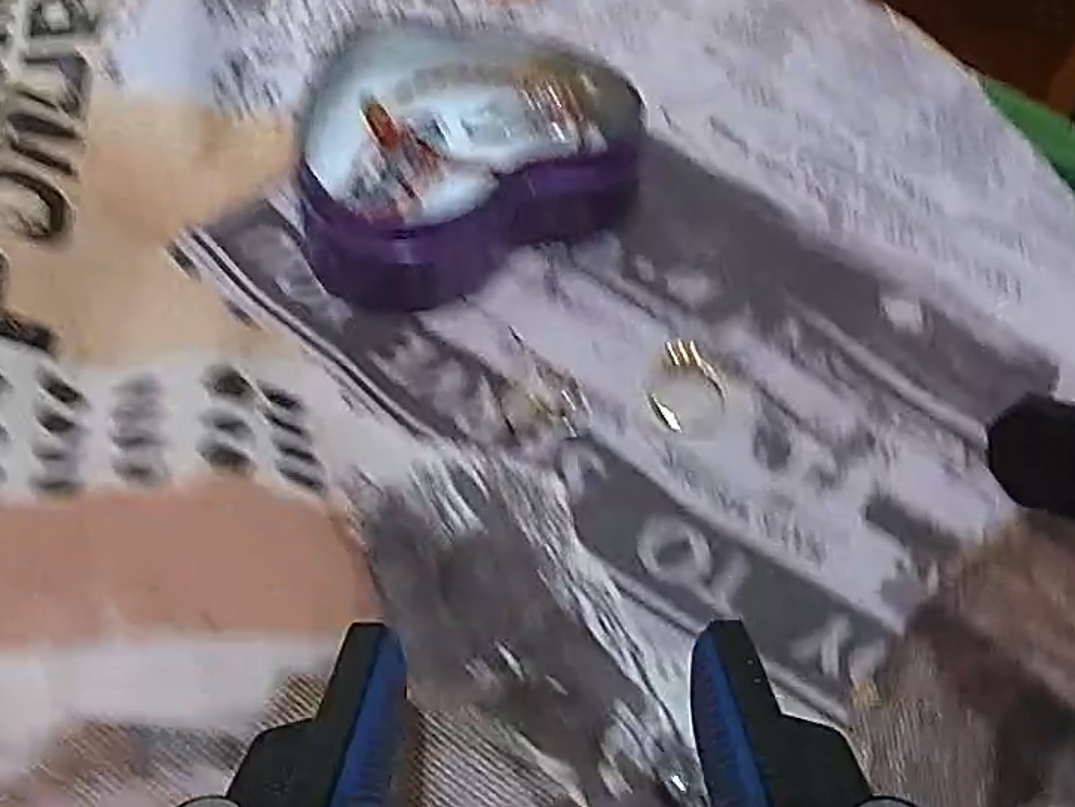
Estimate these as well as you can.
Could you tell me the width of the purple heart-shaped tin at [455, 149]?
Options: 12.6 in | 3.8 in | 6.9 in
Answer: 3.8 in
the depth at the purple heart-shaped tin at [455, 149]?
Options: 9.8 in | 6.2 in
Answer: 9.8 in
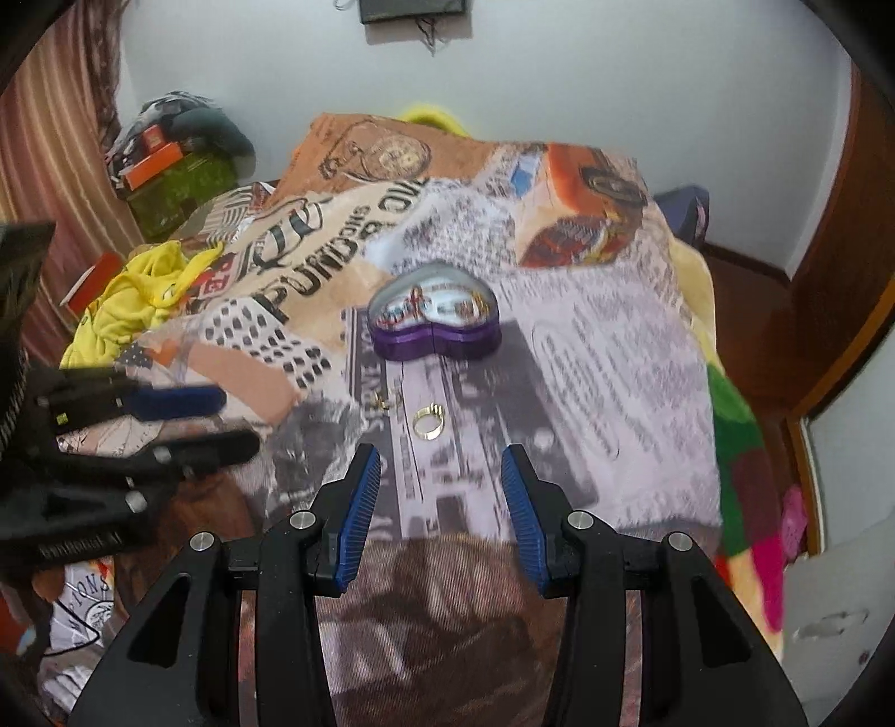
the depth at the purple heart-shaped tin at [433, 308]?
Options: 10.8 in | 5.2 in
Answer: 10.8 in
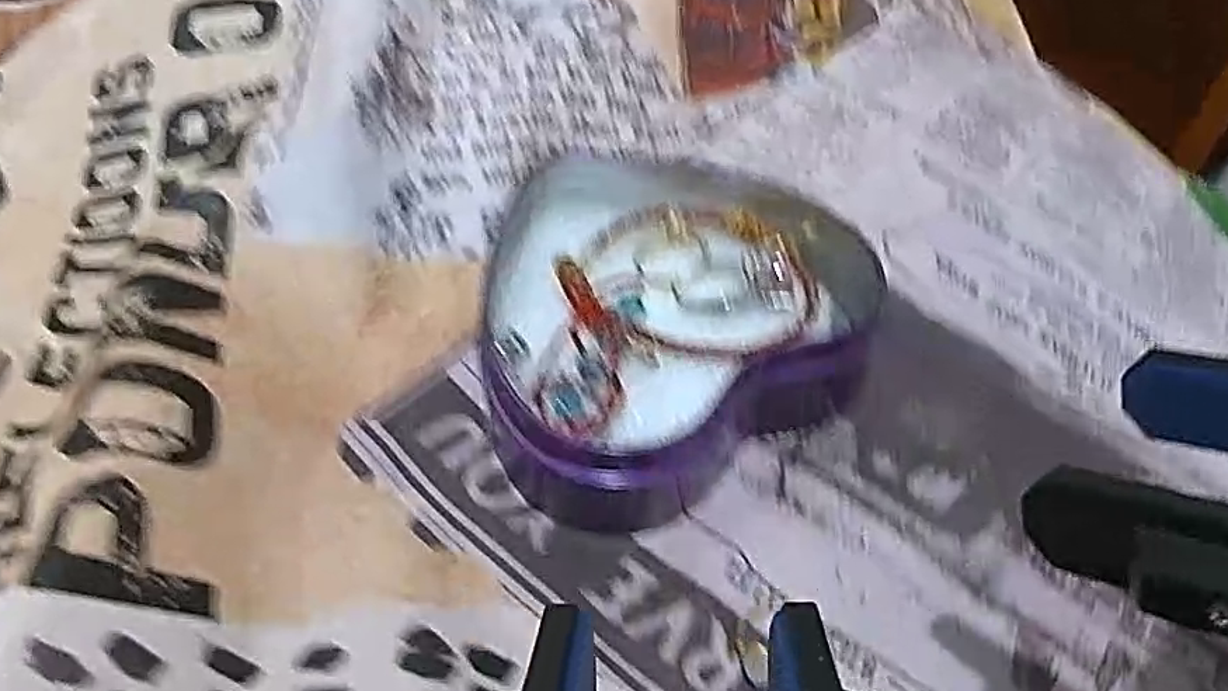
the depth at the bed cover at [94, 502]?
Options: 3.2 in | 9.6 in | 1.9 in | 5.6 in
Answer: 5.6 in
